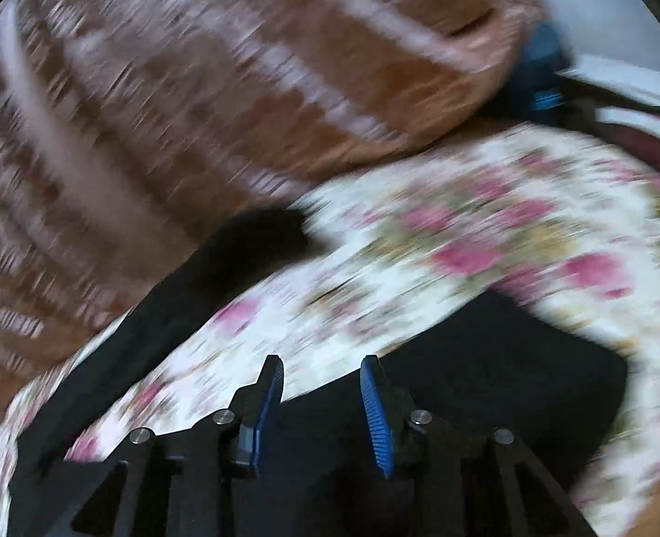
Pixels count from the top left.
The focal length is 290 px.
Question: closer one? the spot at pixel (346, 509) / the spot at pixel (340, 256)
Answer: The spot at pixel (346, 509).

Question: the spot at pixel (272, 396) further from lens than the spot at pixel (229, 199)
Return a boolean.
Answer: False

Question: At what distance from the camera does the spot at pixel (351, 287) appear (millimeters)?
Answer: 284 mm.

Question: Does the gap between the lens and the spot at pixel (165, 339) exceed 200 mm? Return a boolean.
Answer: True

